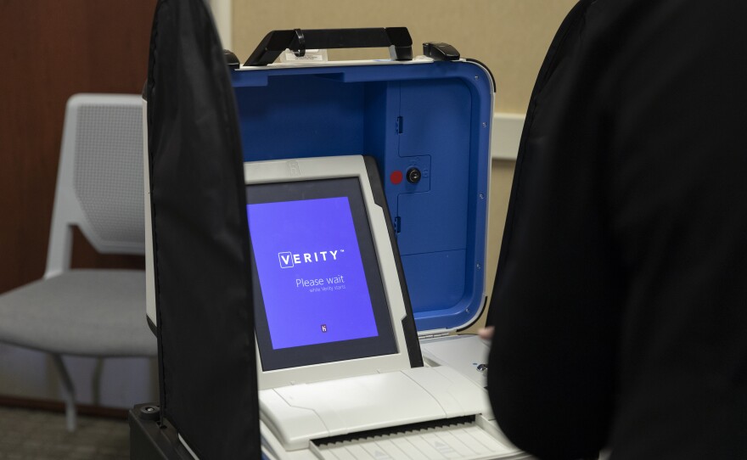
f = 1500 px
- distance camera the white chair backrest
Answer in a sentence.
- The depth at the white chair backrest is 3.39 meters.
- What is the distance between the camera and the metal chair leg @ (66, 392)? Answer in a sentence.
- As far as I can tell, the metal chair leg @ (66, 392) is 3.41 meters from the camera.
- What is the distance between the camera and the touchscreen display? Answer in a sentence.
- The z-distance from the camera to the touchscreen display is 2.19 meters.
- Is the camera closer to the spot at pixel (330, 16) than to the screen bezel @ (383, 266)? (yes/no)
- No.
